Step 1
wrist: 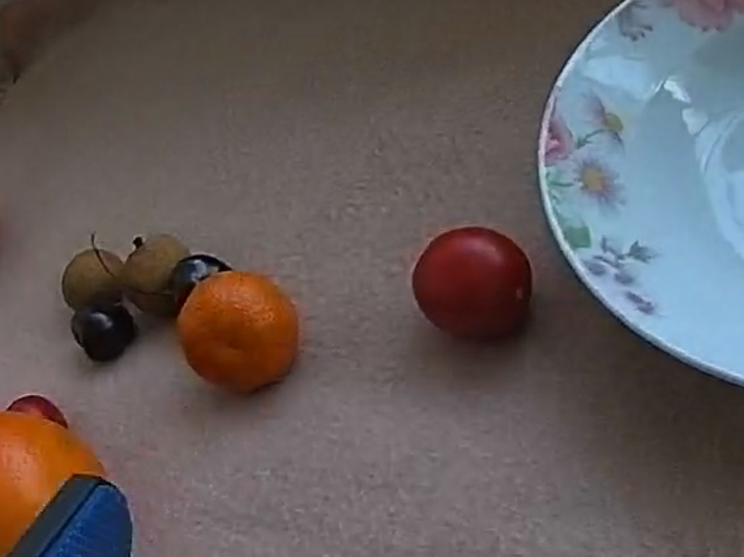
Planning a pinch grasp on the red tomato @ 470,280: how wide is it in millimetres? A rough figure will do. 33 mm
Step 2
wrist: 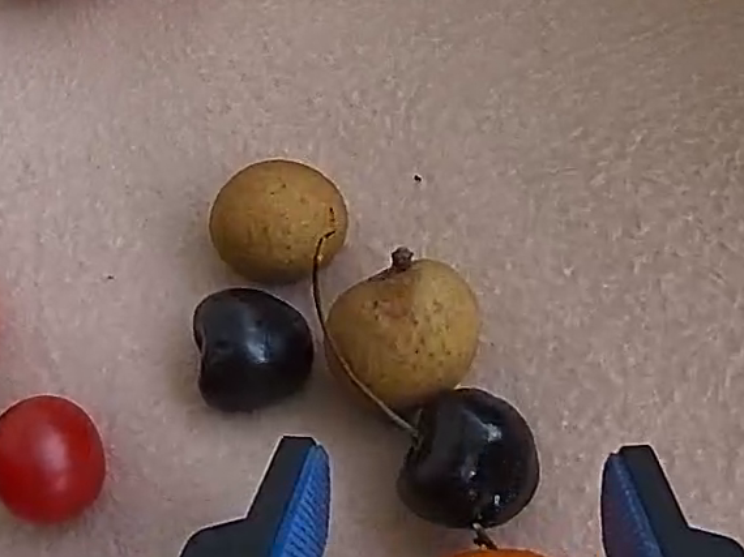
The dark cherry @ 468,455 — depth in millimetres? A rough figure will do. 133 mm
